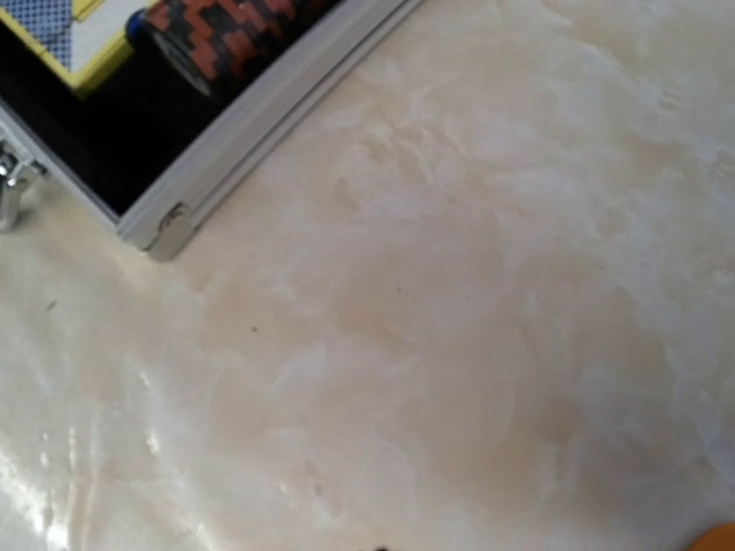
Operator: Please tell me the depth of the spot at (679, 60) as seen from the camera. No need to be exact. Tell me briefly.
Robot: The depth of the spot at (679, 60) is 19 centimeters.
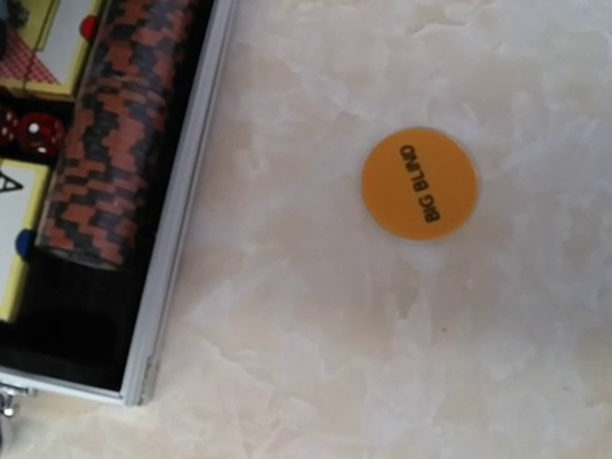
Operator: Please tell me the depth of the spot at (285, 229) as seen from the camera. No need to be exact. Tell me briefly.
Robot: The depth of the spot at (285, 229) is 28 centimeters.
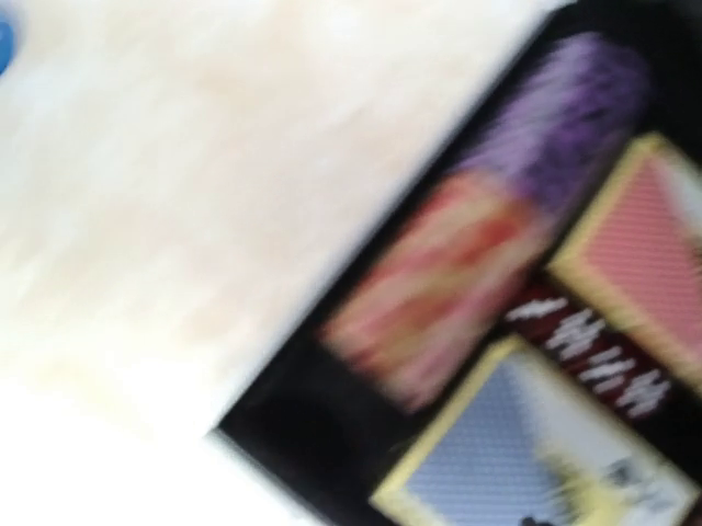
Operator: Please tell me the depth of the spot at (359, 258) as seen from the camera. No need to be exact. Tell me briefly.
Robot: The depth of the spot at (359, 258) is 17 centimeters.
